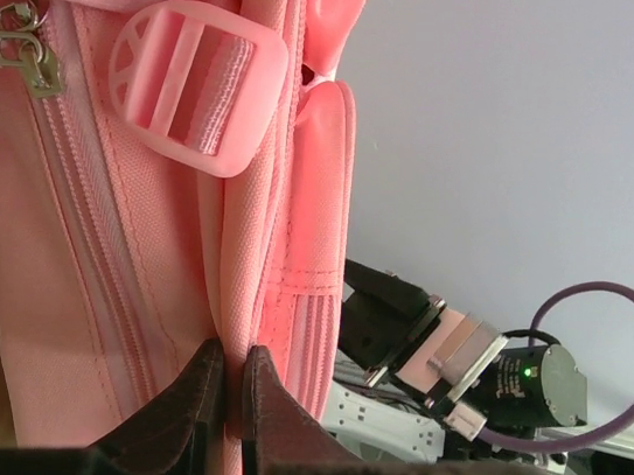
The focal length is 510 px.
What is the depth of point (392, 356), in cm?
34.8
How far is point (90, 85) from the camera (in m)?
0.12
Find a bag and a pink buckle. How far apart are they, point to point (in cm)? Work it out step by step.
Bag: pixel (155, 203), depth: about 12.8 cm
Pink buckle: pixel (207, 131), depth: about 11.8 cm
Offset across the image: about 2.1 cm
Depth offset = 12.8 - 11.8 = 1.0 cm
Distance = sqrt(offset across the image^2 + depth offset^2) = sqrt(2.1^2 + 1.0^2) = 2.3 cm
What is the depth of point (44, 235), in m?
0.13
